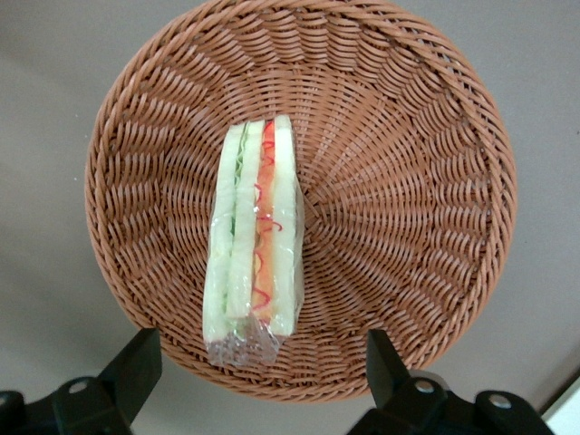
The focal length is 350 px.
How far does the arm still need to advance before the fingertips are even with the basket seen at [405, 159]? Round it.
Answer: 11 centimetres
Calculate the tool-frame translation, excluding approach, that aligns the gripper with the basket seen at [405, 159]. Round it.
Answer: right by 10 centimetres, up by 8 centimetres
